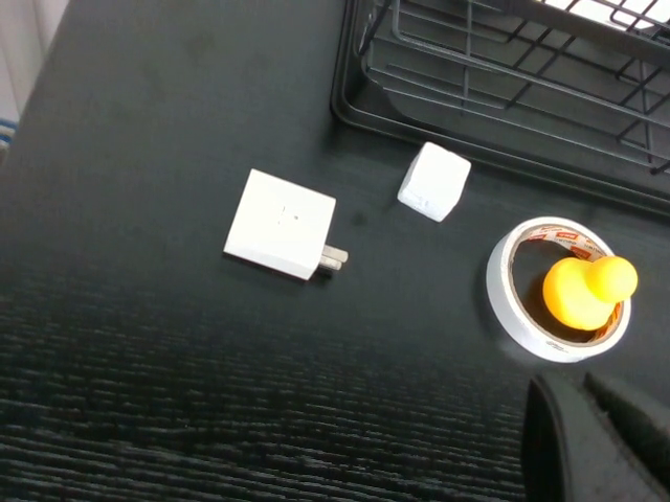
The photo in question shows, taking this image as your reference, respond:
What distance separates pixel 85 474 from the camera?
311 mm

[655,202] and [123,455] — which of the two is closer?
[123,455]

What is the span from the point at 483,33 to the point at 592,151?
0.127 metres

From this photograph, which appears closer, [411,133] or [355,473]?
[355,473]

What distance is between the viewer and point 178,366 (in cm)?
34.5

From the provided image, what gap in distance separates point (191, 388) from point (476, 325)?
0.183 m

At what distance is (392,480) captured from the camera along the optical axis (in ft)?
1.153

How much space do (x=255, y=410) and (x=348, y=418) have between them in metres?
0.053

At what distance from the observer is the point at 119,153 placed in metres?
0.392

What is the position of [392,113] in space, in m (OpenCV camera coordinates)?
(0.043, -0.103, 0.445)

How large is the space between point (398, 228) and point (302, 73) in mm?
137

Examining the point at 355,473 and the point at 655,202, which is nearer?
the point at 355,473

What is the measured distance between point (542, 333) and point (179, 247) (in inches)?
8.96

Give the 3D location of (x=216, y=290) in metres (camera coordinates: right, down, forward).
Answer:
(-0.067, 0.018, 0.370)

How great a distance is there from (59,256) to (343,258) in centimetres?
16.2

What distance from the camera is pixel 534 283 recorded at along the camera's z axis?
0.430 metres

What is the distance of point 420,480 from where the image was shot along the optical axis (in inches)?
14.00

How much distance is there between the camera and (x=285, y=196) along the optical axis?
0.382 metres

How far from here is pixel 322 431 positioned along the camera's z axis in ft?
1.156

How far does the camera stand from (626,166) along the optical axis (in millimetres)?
486

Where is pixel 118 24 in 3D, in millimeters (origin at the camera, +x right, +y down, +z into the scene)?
(-145, -160, 435)
